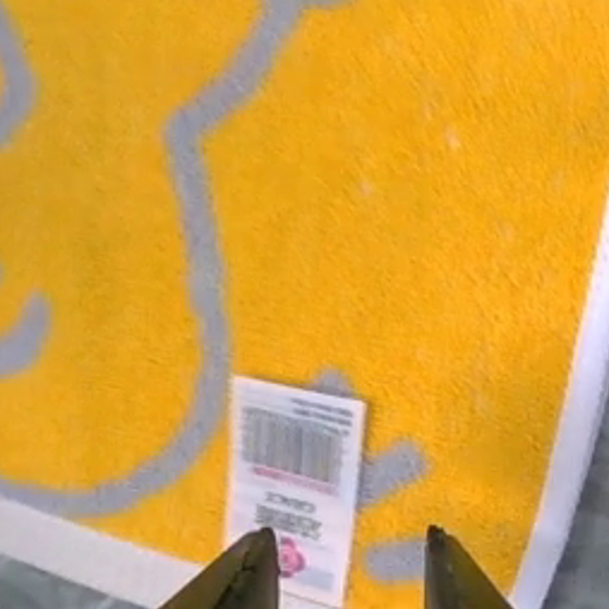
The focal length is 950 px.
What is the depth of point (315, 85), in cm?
18.0
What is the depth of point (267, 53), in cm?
18.1
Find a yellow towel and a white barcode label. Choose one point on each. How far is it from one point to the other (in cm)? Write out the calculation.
Yellow towel: pixel (65, 147), depth: about 20.3 cm
White barcode label: pixel (296, 468), depth: about 20.3 cm
Gap in the image plane: about 8.6 cm
Depth gap = 20.3 - 20.3 = 0.0 cm
Straight-line distance = sqrt(gap in the image plane^2 + depth gap^2) = sqrt(8.6^2 + 0.0^2) = 8.6 cm
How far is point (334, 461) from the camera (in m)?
0.200
